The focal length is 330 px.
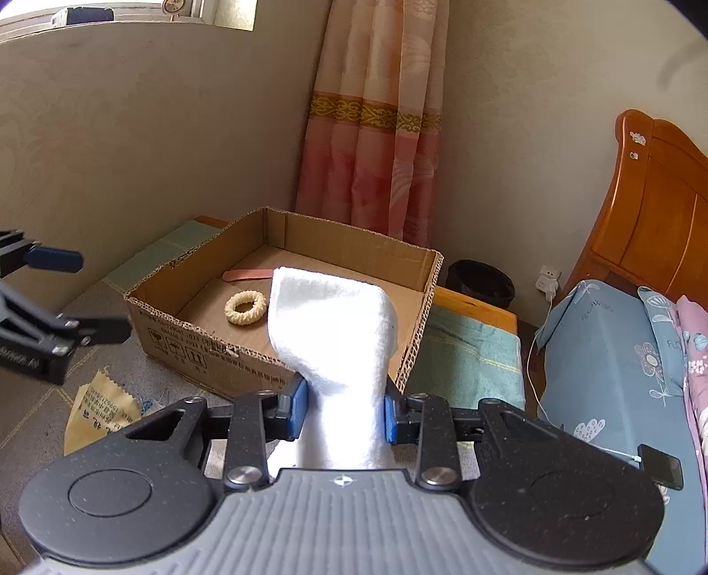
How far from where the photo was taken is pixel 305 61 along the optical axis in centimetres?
63.5

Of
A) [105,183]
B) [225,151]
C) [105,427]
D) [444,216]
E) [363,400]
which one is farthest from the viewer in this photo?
[444,216]

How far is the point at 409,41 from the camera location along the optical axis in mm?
585

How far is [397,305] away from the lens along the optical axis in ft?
1.289

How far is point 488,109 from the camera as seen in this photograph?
881 millimetres

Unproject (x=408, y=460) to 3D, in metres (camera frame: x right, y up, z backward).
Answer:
(0.051, -0.123, -0.236)

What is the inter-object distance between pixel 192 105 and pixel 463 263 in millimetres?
1014

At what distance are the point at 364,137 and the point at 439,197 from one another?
488mm

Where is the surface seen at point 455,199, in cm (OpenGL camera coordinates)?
(40.3, 37.6, -109.7)

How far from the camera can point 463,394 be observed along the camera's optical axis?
31.3 cm

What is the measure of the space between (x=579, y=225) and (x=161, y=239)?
1.257 meters

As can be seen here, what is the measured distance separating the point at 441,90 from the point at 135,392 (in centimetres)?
95.2

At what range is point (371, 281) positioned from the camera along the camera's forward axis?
0.431 meters

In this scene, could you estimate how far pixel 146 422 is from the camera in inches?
2.84

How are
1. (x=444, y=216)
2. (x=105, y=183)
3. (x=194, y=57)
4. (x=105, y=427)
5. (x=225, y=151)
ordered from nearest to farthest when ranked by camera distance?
(x=105, y=427)
(x=105, y=183)
(x=194, y=57)
(x=225, y=151)
(x=444, y=216)

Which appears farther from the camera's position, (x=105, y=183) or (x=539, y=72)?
(x=539, y=72)

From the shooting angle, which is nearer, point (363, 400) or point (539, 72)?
point (363, 400)

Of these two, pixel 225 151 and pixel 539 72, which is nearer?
pixel 225 151

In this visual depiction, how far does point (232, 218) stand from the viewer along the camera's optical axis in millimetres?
659

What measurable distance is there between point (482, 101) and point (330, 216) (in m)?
0.667

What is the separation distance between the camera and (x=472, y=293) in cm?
101.9

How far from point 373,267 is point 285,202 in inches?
20.42

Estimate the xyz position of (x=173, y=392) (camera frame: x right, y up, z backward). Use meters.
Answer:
(-0.158, -0.082, -0.271)
